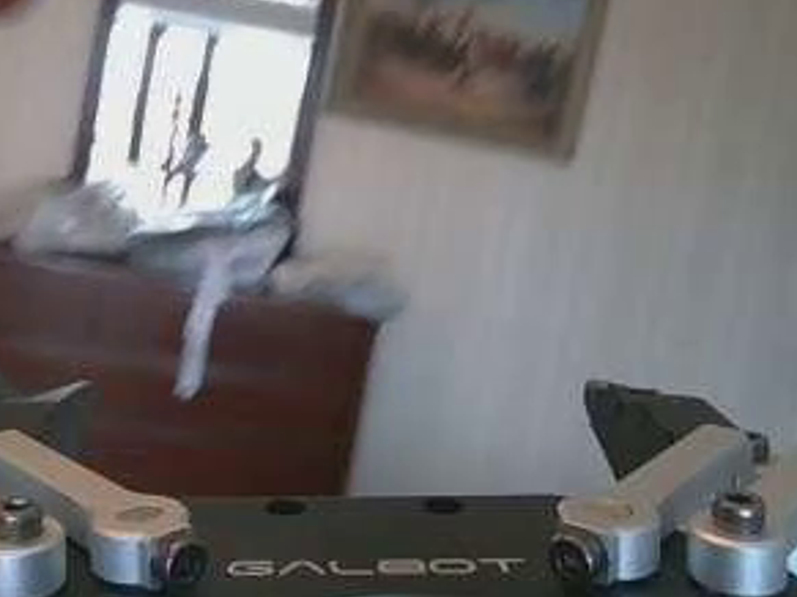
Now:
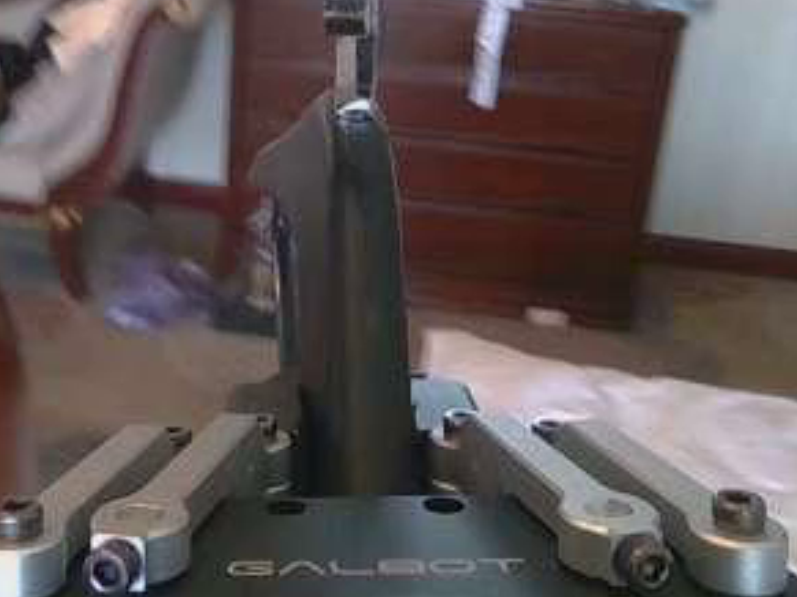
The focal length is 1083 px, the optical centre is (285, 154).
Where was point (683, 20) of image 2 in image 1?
[378, 322]
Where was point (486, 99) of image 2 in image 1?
[192, 388]
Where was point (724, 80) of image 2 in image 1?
[415, 384]
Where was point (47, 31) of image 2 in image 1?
out of view
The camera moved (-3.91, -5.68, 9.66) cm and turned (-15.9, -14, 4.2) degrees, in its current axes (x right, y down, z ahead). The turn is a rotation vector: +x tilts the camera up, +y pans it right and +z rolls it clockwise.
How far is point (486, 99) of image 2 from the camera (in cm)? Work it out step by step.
Same point in image 1: (192, 388)
Lens distortion: small
Without the rotation = (192, 388) rotated by (15.9, 14, -4.2) degrees = (465, 80)
Disparity in x = 465 - 486 = -21 px
Pixels from centre = 465 - 285 = 180 px
Depth = (focal length * move right - pixels from centre * move ahead) / disparity = (1083 * (-3.91) - 180 * 9.66) / (-21) = (-4234.53 - 1738.8) / (-21) = -5973.33 / (-21) = 284.4 cm
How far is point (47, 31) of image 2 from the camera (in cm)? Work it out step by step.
Same point in image 1: out of view, so can't triangulate
Depth ~ 302.3 cm
